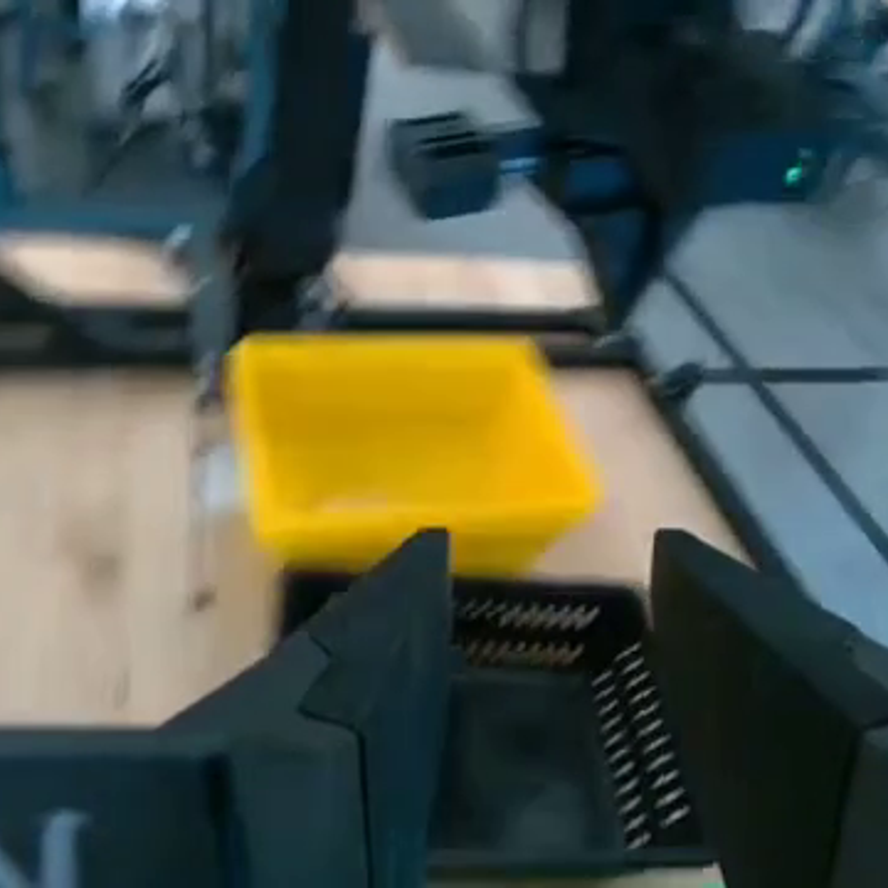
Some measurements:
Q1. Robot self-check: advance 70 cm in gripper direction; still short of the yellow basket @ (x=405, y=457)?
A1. No.

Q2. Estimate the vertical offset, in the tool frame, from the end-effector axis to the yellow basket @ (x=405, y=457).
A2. 10.8 cm down.

